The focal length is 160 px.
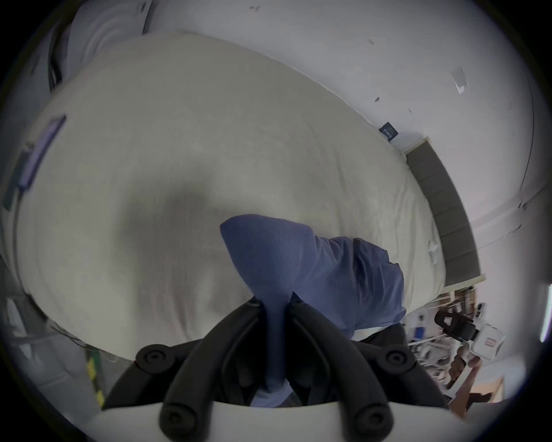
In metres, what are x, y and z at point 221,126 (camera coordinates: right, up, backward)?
(-0.110, 0.190, -0.280)

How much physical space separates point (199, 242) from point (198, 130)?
8.26 inches

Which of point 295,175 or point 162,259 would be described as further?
point 295,175

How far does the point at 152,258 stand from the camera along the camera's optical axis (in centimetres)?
16.6

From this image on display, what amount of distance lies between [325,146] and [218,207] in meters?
0.351

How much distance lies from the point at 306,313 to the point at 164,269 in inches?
7.19

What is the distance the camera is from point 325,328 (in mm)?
64

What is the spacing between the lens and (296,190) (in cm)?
29.9

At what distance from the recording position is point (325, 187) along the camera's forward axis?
1.122ft

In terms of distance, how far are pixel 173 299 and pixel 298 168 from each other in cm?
31.4

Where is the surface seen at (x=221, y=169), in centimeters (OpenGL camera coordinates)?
(-8.8, 8.5, -24.6)

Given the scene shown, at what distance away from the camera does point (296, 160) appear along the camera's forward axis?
0.332 m

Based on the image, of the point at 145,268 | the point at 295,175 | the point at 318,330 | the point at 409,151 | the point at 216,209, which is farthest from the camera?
the point at 409,151

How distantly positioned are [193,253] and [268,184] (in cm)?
16.3

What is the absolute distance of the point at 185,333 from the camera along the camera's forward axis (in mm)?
156

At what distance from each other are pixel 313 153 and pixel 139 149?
37.3 cm

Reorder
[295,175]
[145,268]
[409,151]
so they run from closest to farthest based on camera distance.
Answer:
[145,268] → [295,175] → [409,151]

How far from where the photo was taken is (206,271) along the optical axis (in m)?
0.192

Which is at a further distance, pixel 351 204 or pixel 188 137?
pixel 351 204

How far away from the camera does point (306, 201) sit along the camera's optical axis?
11.79 inches

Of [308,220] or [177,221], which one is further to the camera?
[308,220]

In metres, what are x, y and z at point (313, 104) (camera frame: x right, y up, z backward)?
(0.154, 0.490, -0.555)

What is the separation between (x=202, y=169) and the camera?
9.13 inches
